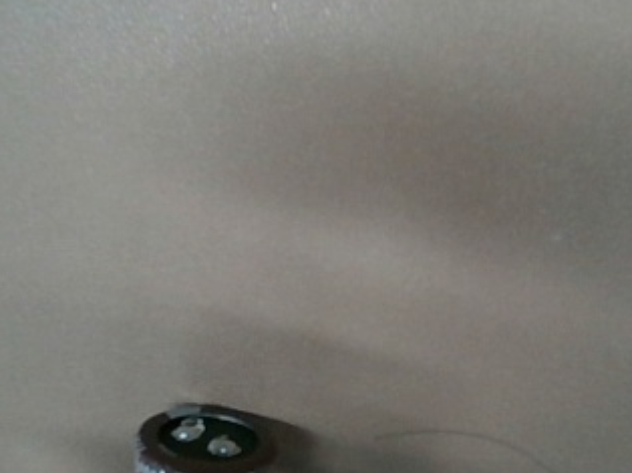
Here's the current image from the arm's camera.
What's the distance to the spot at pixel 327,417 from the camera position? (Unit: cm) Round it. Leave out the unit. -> 18
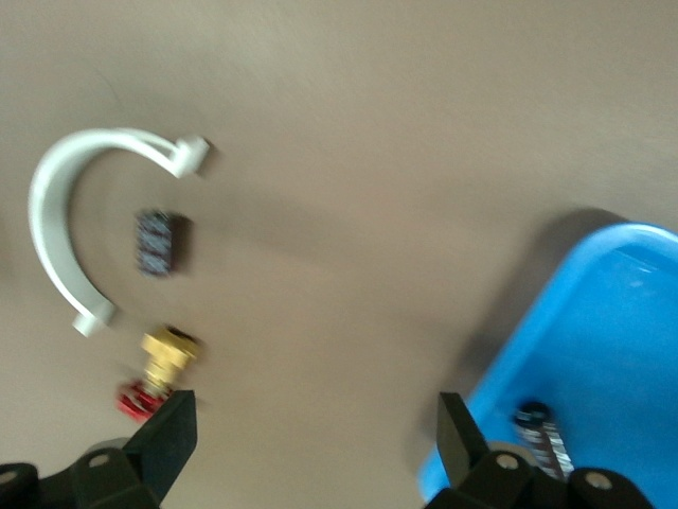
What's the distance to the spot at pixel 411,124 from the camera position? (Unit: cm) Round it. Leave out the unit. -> 27
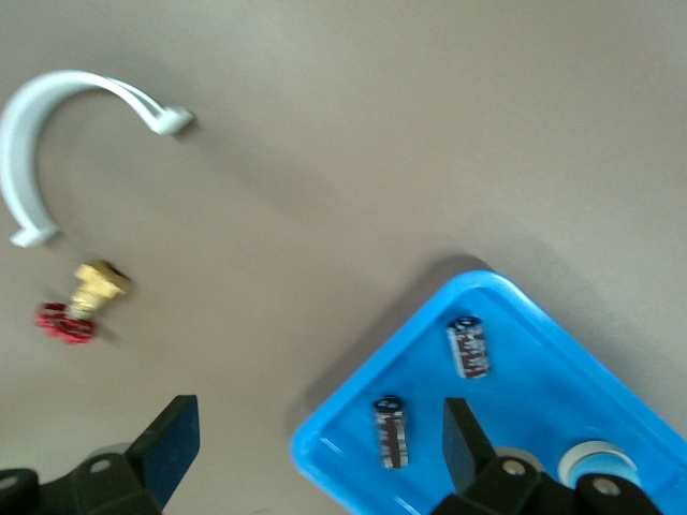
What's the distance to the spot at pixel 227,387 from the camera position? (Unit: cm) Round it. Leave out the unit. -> 41
